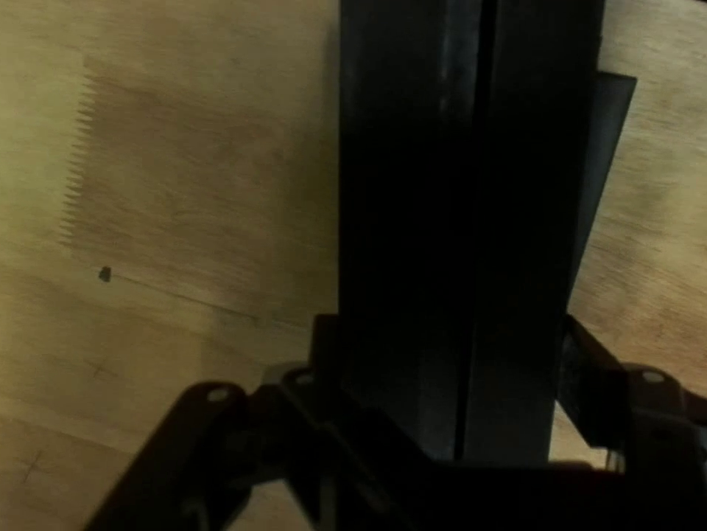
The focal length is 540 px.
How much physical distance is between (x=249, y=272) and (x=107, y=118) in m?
0.077

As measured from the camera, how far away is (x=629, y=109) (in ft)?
0.609

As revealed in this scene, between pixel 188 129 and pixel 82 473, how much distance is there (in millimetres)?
156

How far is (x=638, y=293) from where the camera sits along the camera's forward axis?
0.200m

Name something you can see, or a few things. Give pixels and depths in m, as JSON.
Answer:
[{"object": "grooved black bar", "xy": [412, 191], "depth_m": 0.133}]

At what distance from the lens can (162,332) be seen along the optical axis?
0.215 m

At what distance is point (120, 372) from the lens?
0.724 feet

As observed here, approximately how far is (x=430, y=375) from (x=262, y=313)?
0.084 meters

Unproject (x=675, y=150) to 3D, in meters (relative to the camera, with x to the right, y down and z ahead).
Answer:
(0.110, -0.039, 0.188)

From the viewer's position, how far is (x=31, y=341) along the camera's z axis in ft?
0.722

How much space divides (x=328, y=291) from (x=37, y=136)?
12.4cm

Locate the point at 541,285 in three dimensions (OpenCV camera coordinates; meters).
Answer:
(0.049, 0.005, 0.141)

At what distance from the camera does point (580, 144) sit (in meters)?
0.131

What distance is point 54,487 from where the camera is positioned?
23.5cm

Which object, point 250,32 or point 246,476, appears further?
point 250,32

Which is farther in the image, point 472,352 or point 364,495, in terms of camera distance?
point 472,352

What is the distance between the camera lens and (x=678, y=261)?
7.73 inches

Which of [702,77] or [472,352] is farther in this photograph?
[702,77]
